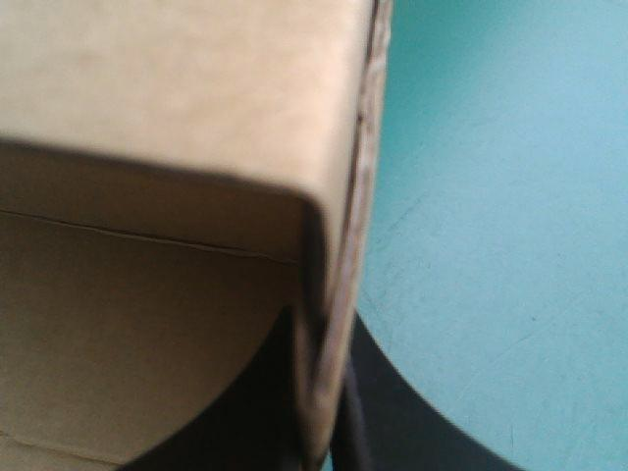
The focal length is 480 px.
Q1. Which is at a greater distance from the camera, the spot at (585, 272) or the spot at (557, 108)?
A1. That's the spot at (557, 108).

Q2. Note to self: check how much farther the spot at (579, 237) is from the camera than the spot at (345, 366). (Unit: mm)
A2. My estimate is 165 millimeters.

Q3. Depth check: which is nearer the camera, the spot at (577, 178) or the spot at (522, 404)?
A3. The spot at (522, 404), by the look of it.

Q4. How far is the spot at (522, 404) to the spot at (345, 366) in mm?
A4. That's roughly 161 millimeters.

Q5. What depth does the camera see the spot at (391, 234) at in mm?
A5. The spot at (391, 234) sits about 252 millimeters away.

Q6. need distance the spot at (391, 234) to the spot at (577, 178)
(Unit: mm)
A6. Just about 113 millimeters.

